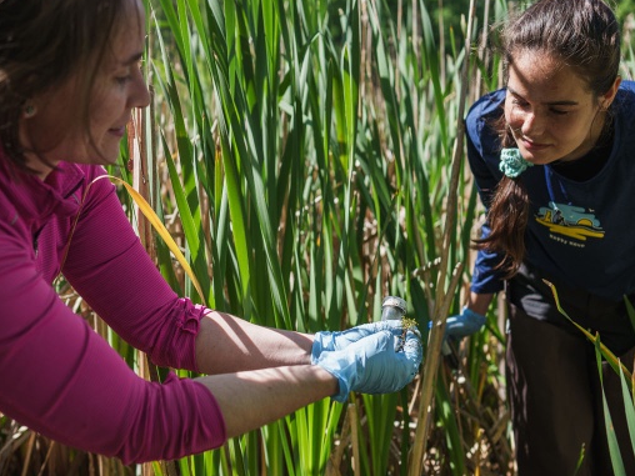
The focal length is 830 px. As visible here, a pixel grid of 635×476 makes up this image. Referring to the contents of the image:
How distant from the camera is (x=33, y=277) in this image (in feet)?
2.44

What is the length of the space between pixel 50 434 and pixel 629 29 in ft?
7.90

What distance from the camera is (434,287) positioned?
153 cm

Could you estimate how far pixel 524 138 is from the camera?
121 cm

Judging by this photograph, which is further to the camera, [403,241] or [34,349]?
[403,241]

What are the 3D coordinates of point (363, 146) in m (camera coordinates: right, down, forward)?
(0.08, -0.16, 1.42)

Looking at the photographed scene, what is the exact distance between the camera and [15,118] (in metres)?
0.77

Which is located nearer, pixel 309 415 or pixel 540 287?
pixel 309 415

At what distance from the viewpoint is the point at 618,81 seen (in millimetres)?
1228

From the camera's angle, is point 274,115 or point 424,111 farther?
point 424,111

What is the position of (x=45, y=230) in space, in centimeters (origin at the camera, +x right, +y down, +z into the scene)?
(-30, -1, 92)

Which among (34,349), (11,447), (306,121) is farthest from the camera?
(11,447)

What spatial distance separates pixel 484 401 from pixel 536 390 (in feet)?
1.88

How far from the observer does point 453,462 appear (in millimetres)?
1485

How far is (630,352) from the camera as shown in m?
1.46

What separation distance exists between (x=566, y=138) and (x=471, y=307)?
1.50ft

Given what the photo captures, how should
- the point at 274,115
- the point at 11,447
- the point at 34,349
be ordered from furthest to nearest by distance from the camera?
the point at 11,447
the point at 274,115
the point at 34,349

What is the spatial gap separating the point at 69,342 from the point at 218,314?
0.34m

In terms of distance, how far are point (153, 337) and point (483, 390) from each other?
1.11 meters

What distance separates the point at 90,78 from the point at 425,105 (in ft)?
3.69

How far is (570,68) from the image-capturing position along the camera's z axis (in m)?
1.17

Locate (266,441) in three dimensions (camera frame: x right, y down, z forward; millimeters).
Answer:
(-72, 290, 1185)

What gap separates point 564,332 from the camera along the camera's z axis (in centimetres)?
147
